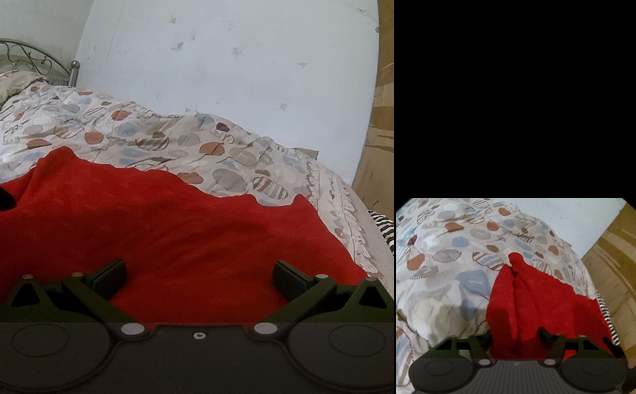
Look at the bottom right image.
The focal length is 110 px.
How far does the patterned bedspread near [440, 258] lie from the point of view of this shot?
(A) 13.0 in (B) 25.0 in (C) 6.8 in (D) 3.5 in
C

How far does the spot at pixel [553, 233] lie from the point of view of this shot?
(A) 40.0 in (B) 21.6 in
B

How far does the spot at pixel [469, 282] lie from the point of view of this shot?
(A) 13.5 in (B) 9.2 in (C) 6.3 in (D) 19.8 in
C

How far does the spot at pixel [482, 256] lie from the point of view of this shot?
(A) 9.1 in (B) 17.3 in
A

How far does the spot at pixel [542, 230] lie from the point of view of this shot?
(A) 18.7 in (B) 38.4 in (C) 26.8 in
A

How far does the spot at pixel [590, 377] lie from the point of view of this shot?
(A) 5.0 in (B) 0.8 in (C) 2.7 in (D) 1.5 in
D

